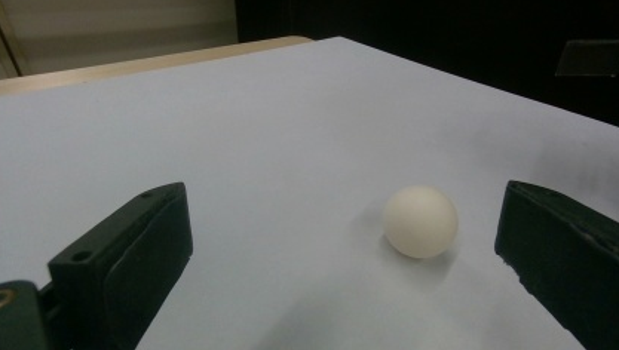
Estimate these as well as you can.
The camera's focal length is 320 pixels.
How much larger is the depth of the spot at pixel (161,11) than that of the spot at pixel (425,218), in metres? Leave out the unit.
1.214
How much larger is the depth of the spot at pixel (303,97) than that of the spot at pixel (303,334), in metres? Leave out the unit.
0.203
How much larger is the depth of the spot at pixel (112,209) than that of the spot at pixel (141,257), in metres? Leave out the unit.
0.125
I'd like the distance from the camera to the spot at pixel (555,251). (in metres) Leave out the unit.
0.066
Could you work out the distance between the spot at pixel (555,251) and the spot at pixel (112,209), in metres? Leave out the unit.
0.208
